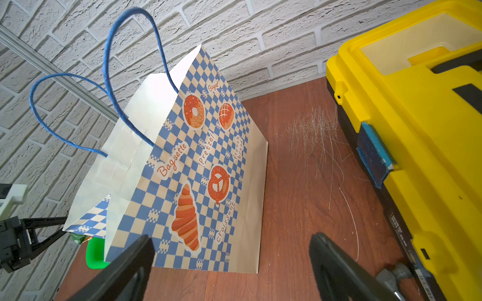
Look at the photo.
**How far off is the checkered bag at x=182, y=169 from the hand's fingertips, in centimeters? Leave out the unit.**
13.4

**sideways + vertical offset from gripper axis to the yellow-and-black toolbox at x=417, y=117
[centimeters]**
18.0 to the right; 3.9 up

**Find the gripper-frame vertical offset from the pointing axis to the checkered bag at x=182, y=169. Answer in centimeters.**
2.7 down

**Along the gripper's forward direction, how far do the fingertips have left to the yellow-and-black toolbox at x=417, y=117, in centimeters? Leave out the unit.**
10.0

